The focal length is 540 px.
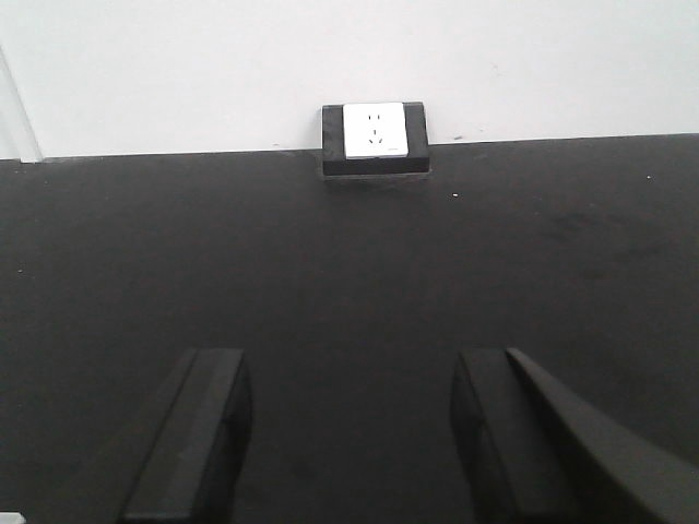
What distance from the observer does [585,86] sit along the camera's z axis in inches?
30.00

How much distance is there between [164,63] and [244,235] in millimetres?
287

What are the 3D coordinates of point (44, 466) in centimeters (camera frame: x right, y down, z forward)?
(-22.1, 16.0, 39.6)

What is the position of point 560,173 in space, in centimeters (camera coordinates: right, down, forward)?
(28.0, -9.7, 72.2)

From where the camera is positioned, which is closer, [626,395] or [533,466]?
[533,466]

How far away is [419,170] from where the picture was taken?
735 millimetres

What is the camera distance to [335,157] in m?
0.731

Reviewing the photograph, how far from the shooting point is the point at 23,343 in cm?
49.7

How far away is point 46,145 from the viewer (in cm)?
80.0

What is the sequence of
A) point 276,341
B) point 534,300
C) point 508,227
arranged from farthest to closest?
point 508,227, point 534,300, point 276,341

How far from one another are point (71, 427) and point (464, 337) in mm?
330

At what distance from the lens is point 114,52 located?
725 mm

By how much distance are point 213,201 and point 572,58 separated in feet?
1.702

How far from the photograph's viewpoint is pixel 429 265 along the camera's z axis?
0.572 metres

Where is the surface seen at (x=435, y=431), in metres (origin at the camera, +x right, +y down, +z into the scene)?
(0.064, 0.140, 0.409)

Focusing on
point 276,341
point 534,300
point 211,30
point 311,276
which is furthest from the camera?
point 211,30

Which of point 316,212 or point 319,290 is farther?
point 316,212

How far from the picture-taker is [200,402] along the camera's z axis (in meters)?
0.096

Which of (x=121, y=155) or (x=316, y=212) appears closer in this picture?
(x=316, y=212)

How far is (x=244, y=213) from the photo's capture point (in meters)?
0.669

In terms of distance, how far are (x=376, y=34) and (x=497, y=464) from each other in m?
0.707

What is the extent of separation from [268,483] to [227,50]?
560mm

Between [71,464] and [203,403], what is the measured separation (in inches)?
14.65
